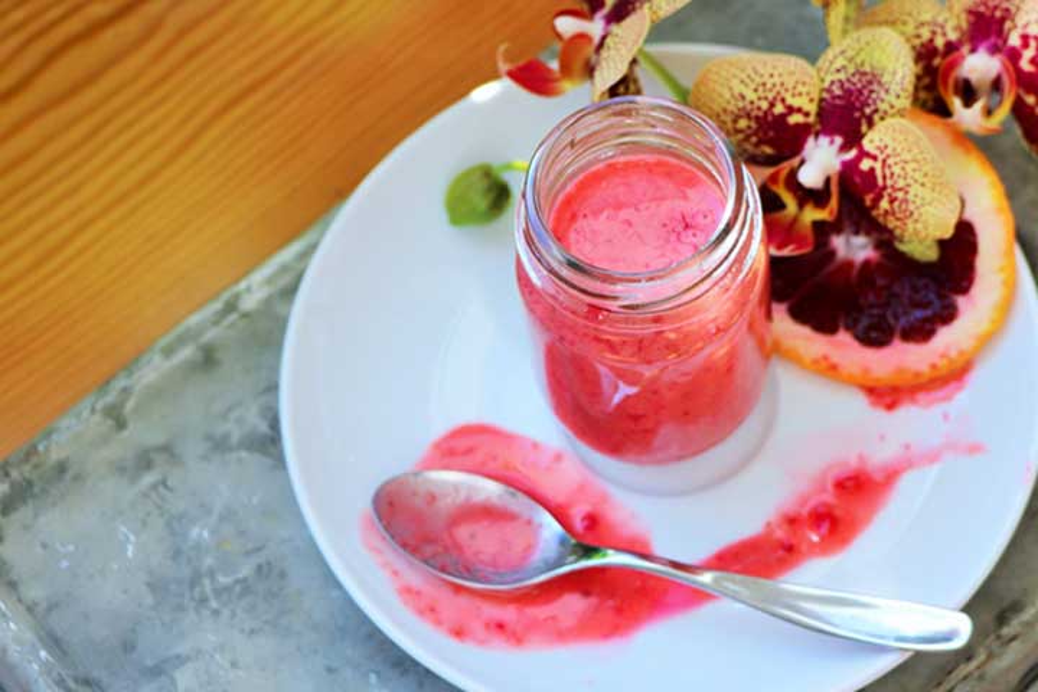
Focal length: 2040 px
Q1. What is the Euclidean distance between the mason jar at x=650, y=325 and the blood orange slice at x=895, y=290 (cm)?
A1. 7.9 cm

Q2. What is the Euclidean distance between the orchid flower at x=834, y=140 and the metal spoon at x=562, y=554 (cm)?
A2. 11.4 cm

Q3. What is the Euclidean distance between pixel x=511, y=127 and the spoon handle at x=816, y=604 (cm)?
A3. 14.9 cm

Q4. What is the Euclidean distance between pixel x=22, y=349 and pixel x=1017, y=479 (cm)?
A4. 24.2 cm

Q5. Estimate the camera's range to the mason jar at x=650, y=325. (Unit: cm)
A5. 43.3 cm

